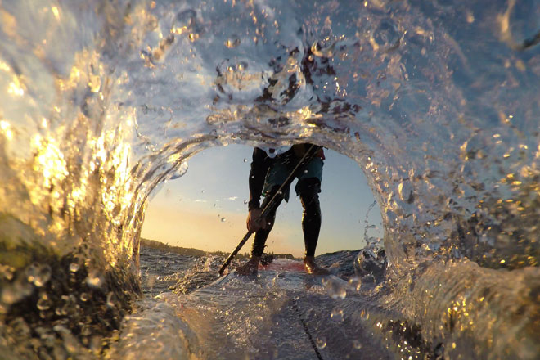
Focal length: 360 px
[INFO] the black wetsuit seen at (302, 189) farther than the surface at (339, 66) by: 4 ft
[INFO] farther of the paddleboarder and the surface at (440, 4): the paddleboarder
[INFO] which nearer the surface at (505, 193) or the teal shorts: the surface at (505, 193)
[INFO] the surface at (393, 46) depth value: 4 ft
